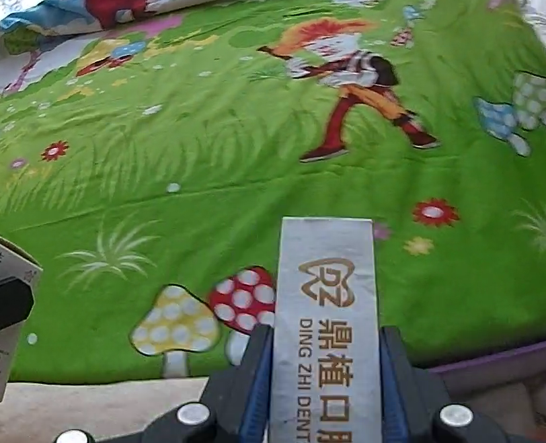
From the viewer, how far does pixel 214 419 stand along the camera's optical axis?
0.077m

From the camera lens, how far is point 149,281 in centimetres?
30.2

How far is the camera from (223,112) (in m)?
0.401

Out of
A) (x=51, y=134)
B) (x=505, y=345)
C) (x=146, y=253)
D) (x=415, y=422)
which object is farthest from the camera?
(x=51, y=134)

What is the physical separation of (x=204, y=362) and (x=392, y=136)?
0.780ft

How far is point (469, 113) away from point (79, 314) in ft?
1.183

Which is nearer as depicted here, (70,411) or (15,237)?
(70,411)

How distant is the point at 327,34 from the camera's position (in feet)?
1.528

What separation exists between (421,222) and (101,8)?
613 mm

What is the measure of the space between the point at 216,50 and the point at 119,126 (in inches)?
6.19

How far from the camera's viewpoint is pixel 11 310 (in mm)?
147

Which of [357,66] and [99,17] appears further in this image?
[99,17]

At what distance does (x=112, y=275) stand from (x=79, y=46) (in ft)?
1.551

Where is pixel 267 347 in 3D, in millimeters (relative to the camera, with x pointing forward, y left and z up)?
(109, 2, -34)

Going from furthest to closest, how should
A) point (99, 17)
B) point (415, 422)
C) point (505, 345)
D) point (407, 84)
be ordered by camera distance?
1. point (99, 17)
2. point (407, 84)
3. point (505, 345)
4. point (415, 422)

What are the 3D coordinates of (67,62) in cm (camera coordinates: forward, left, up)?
(56.7, 33.3, 25.0)

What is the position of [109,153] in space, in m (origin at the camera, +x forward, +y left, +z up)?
(0.398, 0.169, 0.069)

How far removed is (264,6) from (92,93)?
10.56 inches

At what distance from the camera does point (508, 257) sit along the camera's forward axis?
254 mm

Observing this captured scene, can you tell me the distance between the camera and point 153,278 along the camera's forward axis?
0.302 metres

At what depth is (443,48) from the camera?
368mm

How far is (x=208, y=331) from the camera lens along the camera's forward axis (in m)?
0.269
